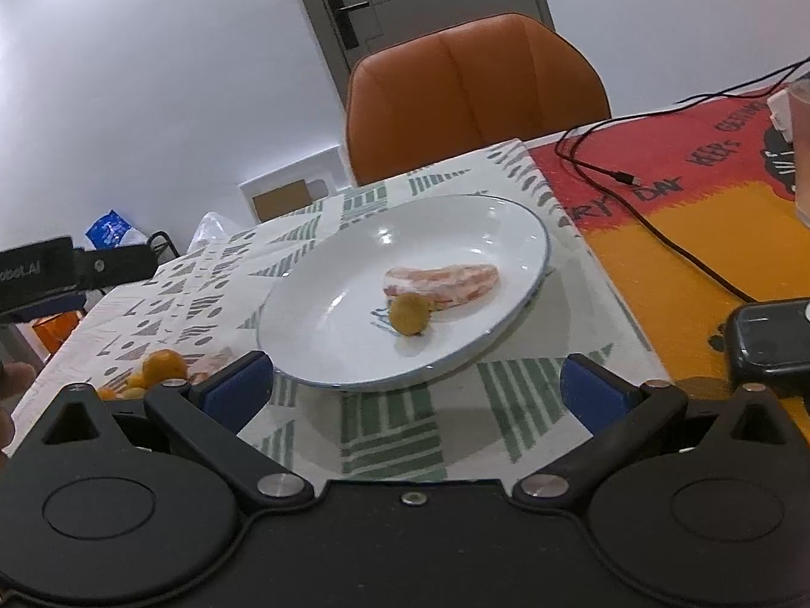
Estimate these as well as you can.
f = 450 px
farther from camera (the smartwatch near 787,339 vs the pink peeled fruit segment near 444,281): pink peeled fruit segment
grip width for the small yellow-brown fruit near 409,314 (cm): 2.8
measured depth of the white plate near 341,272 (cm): 36.5
